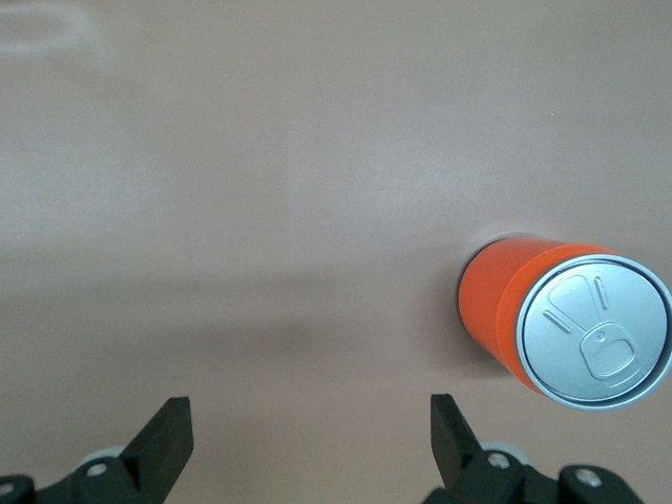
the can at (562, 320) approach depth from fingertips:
0.249m
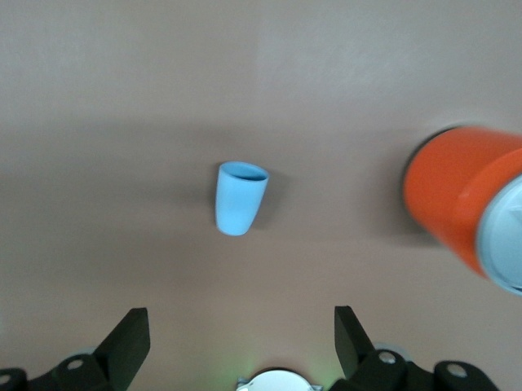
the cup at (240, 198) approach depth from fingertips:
0.332m
